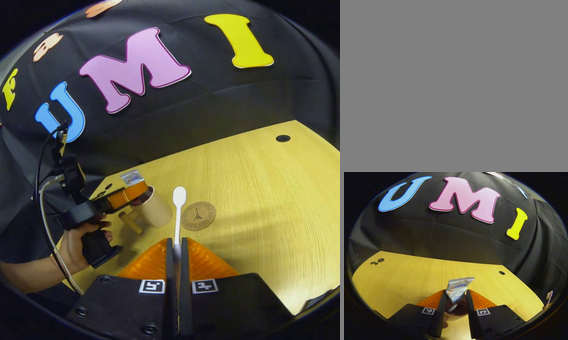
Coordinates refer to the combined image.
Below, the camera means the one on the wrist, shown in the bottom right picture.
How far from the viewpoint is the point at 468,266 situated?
47.0 cm

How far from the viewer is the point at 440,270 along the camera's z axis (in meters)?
0.37

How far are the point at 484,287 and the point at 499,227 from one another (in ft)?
1.29

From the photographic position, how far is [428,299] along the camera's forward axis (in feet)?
0.31

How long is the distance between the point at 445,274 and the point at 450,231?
24.5 cm

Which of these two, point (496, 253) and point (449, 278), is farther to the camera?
point (496, 253)

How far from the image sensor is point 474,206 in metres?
0.29

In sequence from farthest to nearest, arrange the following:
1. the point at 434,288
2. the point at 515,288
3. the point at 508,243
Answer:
the point at 508,243 → the point at 515,288 → the point at 434,288

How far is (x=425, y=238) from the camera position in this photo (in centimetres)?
36.6

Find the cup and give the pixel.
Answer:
(456, 312)

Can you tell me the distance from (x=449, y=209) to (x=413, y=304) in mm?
447

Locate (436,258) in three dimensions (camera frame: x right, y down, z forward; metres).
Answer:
(-0.124, 0.015, 0.459)

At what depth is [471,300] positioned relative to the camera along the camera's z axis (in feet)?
0.32

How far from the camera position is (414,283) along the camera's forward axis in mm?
248

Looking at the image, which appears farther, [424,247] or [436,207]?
[424,247]

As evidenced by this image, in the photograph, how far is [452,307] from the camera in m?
0.11

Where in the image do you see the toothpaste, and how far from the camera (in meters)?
(456, 291), 0.118 meters

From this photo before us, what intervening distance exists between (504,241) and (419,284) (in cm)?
56.8

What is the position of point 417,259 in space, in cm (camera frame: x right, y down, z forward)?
(-23.9, 2.1, 41.8)
